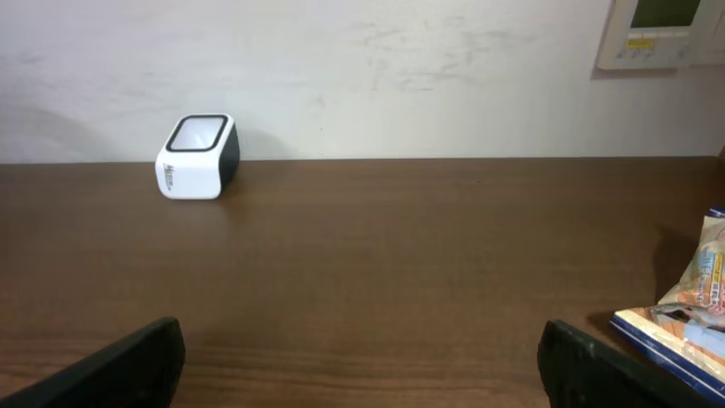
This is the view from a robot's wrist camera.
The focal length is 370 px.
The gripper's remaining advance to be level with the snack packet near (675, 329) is 13 centimeters.
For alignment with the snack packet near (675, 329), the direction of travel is right.
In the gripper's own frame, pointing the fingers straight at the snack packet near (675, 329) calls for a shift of 23 centimeters to the right and 12 centimeters down.
